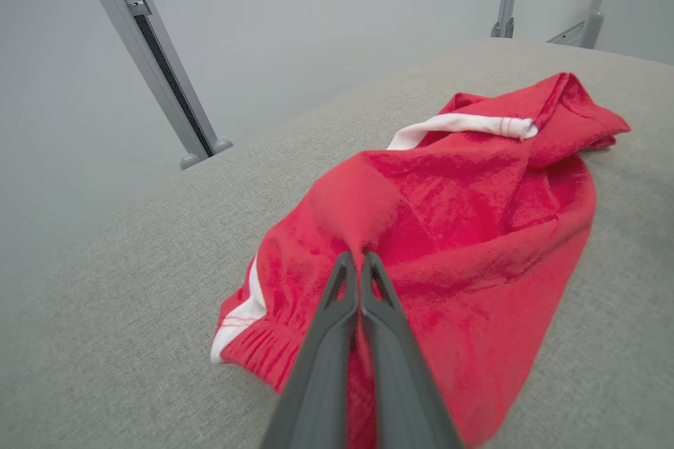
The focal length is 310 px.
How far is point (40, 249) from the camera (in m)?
0.512
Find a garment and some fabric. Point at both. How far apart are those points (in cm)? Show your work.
Garment: pixel (469, 206), depth ≈ 17.8 cm
Fabric: pixel (92, 376), depth ≈ 16.2 cm
Offset across the image ≈ 23.1 cm
Depth offset = 17.8 - 16.2 = 1.6 cm
Distance = sqrt(offset across the image^2 + depth offset^2) = sqrt(23.1^2 + 1.6^2) = 23.2 cm
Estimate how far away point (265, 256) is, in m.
0.136
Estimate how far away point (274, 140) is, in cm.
33.9
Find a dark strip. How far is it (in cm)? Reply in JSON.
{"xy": [142, 20], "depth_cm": 46.5}
